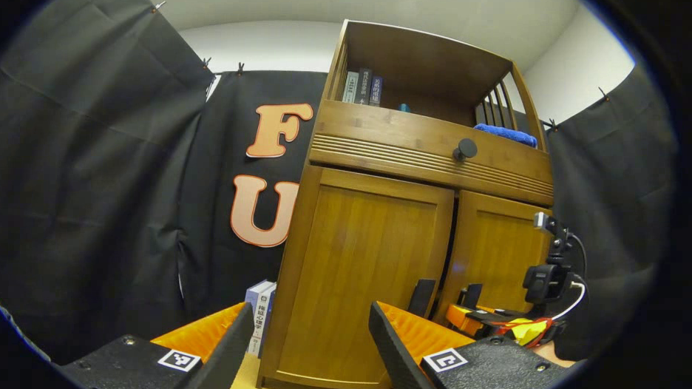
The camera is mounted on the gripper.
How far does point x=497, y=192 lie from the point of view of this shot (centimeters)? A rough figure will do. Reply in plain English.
Roughly 36 centimeters from the viewpoint.
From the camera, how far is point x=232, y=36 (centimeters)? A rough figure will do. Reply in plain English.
Depth: 131 centimeters.
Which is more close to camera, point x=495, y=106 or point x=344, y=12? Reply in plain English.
Closer: point x=495, y=106
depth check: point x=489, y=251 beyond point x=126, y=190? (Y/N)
N
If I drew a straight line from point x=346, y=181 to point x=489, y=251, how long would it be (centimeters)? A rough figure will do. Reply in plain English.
Looks like 30 centimeters.
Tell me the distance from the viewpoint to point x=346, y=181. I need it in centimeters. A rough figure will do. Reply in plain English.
About 36 centimeters from the camera.
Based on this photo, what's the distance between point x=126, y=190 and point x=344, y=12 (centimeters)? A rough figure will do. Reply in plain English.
Roughly 205 centimeters.
